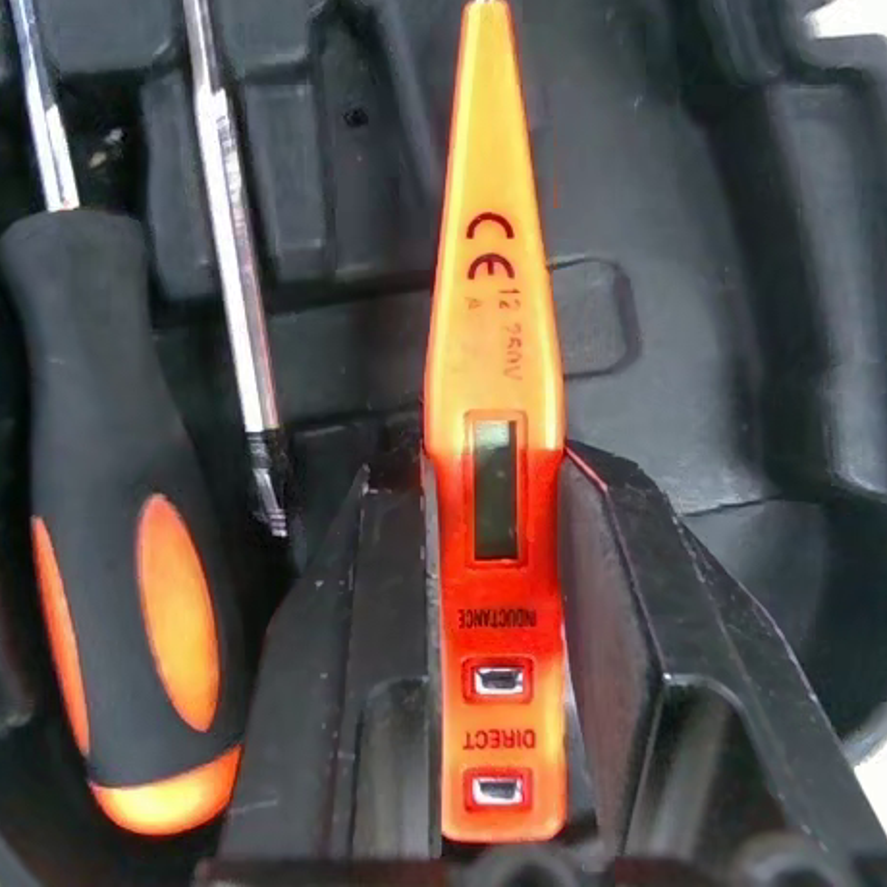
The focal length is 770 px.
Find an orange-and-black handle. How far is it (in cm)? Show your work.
Location: (120, 598)
Endpoints: (52, 212), (192, 827)
Size in the image = sqrt((192 - 52)^2 + (827 - 212)^2) = 631 px
Physical size: about 8.3 cm
Depth = focal length * physical size / size in the image = 770 * 8.3 / 631 = 10.1 cm
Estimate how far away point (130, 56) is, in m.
0.102
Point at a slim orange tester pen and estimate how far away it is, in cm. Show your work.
Location: (484, 403)
Endpoints: (425, 403), (565, 403)
Size in the image = 565 - 425 = 140 px
Physical size: about 1.7 cm
Depth = focal length * physical size / size in the image = 770 * 1.7 / 140 = 9.3 cm
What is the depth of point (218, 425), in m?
0.107
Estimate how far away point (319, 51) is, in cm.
10.7
